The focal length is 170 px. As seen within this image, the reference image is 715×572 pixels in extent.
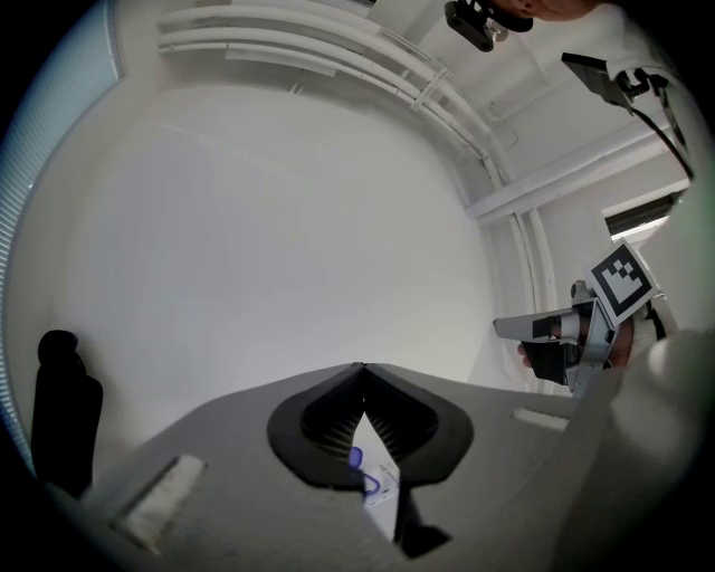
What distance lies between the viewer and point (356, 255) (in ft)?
2.34

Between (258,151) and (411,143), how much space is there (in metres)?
1.22

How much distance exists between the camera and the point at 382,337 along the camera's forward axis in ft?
2.30

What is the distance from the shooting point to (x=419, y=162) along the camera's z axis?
112.5cm

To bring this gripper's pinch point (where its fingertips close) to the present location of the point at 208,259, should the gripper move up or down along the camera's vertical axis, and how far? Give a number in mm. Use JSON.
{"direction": "up", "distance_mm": 134}

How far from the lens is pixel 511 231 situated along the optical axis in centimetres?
135.2

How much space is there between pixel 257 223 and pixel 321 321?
431 millimetres

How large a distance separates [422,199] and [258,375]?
1.28 meters

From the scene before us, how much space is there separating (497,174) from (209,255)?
2.26 meters

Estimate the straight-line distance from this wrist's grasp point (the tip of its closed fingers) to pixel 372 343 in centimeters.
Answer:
59.9

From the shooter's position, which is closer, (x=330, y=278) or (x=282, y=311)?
(x=282, y=311)

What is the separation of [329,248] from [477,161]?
2.04 m

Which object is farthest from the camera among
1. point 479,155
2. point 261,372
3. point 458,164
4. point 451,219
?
point 458,164

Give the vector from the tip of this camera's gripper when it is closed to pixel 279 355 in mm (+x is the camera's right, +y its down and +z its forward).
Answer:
(-275, 192, 405)

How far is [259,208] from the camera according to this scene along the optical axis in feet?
1.83

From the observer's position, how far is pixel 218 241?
47.6 cm

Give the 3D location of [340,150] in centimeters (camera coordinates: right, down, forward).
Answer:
(-10.3, -73.5, 78.4)

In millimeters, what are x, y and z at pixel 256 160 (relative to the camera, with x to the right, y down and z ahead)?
(-447, -539, 572)

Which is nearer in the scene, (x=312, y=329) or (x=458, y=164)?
(x=312, y=329)

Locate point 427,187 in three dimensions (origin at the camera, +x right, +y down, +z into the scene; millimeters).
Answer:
(500, -706, 1086)

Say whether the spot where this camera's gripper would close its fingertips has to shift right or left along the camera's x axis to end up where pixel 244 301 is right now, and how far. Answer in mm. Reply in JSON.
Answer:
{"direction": "left", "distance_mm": 386}

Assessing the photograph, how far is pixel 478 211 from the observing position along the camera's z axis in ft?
4.17

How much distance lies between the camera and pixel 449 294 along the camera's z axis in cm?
96.4

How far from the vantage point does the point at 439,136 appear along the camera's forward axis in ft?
5.02

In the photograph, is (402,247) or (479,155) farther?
(479,155)

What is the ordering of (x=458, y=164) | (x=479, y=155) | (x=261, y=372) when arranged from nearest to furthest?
1. (x=261, y=372)
2. (x=479, y=155)
3. (x=458, y=164)

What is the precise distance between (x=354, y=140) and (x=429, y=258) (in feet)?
2.82
